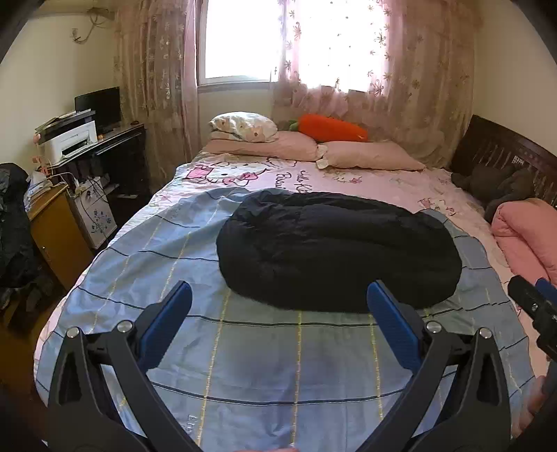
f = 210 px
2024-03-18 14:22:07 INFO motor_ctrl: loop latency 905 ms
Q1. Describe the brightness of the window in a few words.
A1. Very bright and overexposed.

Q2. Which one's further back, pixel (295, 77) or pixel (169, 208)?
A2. pixel (295, 77)

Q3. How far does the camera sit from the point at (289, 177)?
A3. Its depth is about 0.963 meters.

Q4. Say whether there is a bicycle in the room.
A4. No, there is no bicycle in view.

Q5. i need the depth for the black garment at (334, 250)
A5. It's about 0.415 meters away.

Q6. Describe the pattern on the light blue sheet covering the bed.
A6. It has a grid of thin lines with patterned yellowish stripes running along it.

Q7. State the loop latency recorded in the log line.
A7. The recorded loop latency is 905 ms.

